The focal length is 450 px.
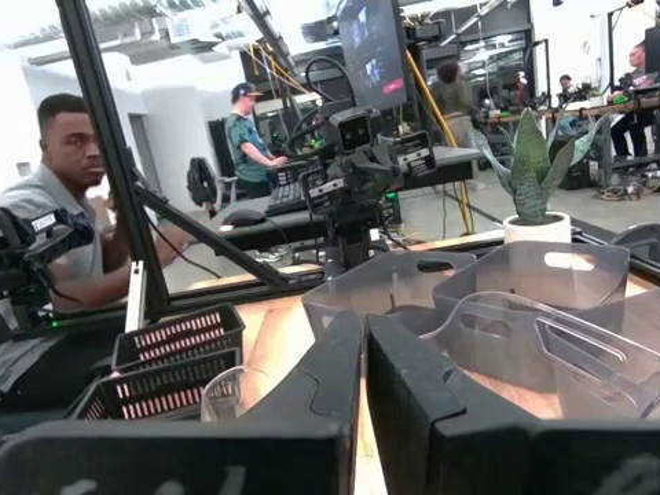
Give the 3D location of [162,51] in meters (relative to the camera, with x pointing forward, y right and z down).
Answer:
(4.573, -1.725, -2.021)

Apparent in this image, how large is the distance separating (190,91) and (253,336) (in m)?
4.609

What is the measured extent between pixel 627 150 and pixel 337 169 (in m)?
4.387

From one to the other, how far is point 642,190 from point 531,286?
3.963m

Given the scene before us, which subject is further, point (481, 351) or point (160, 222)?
point (160, 222)

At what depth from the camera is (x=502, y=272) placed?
57.9 centimetres

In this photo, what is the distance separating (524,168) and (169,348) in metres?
0.557

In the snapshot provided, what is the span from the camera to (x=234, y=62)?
15.240 feet

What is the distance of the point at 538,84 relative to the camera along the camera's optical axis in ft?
14.947

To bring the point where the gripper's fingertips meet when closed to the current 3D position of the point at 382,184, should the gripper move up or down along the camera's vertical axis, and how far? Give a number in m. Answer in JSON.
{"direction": "up", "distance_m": 0.096}

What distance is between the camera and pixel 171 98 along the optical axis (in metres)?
4.681

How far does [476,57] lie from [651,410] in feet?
16.279

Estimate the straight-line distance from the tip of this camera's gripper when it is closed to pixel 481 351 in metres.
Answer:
0.370

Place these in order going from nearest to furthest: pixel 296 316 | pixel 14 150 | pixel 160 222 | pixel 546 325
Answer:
pixel 546 325 → pixel 296 316 → pixel 160 222 → pixel 14 150

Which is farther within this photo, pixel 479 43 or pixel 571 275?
pixel 479 43

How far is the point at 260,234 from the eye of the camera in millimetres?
1134

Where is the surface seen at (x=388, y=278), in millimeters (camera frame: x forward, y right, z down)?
(655, 85, 45)

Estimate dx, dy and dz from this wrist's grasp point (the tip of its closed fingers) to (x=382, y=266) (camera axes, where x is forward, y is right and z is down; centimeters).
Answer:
(53.5, 6.7, 0.8)

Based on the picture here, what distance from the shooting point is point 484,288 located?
21.67 inches

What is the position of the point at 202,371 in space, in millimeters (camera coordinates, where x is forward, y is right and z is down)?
(483, -138, 135)

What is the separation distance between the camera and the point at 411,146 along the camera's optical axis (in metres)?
0.610

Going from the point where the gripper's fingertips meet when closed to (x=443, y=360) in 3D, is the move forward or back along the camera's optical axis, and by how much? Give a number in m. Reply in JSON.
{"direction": "back", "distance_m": 0.033}

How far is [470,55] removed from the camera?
4.630 metres

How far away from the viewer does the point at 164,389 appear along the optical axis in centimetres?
47.9

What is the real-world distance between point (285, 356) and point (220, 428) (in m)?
0.547

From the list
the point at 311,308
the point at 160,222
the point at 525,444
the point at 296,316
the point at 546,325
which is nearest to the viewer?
the point at 525,444

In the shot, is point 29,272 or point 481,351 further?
point 29,272
